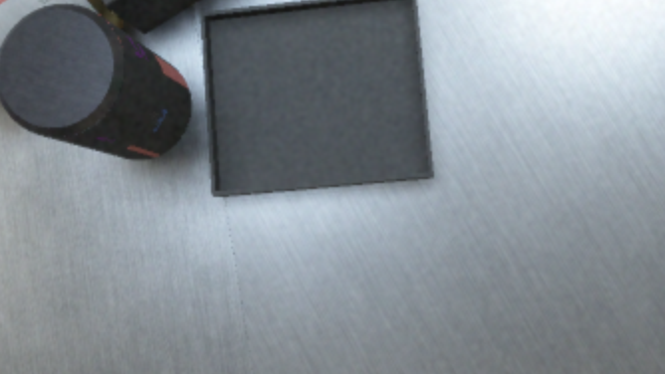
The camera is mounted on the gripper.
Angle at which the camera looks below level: 82 deg
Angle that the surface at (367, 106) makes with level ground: 0 deg
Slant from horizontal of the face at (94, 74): 0 deg
